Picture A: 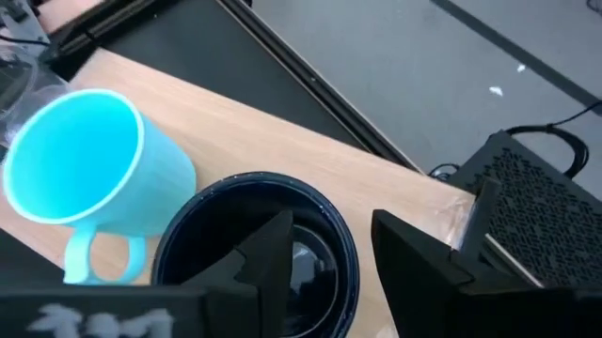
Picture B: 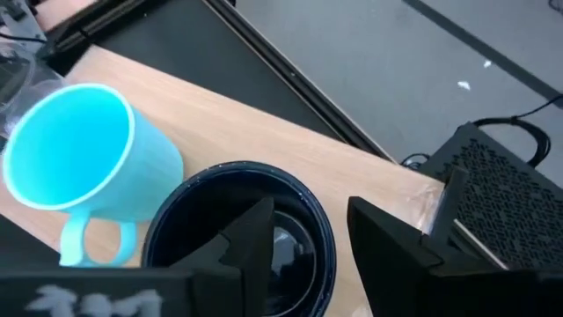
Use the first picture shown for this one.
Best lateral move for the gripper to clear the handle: right.
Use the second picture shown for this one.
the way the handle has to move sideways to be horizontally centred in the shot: right.
